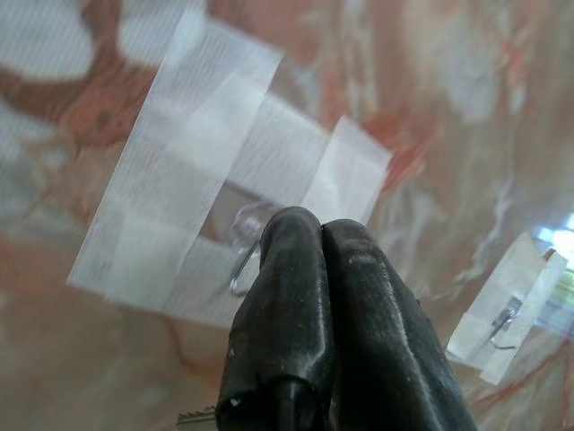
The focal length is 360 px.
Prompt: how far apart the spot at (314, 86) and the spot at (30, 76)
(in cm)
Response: 8 centimeters

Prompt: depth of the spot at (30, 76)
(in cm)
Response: 9 centimeters

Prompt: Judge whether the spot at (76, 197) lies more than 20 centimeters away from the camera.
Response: No

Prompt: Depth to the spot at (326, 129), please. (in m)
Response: 0.14 meters

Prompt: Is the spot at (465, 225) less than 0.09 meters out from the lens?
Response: No

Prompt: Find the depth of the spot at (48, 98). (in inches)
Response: 4 inches

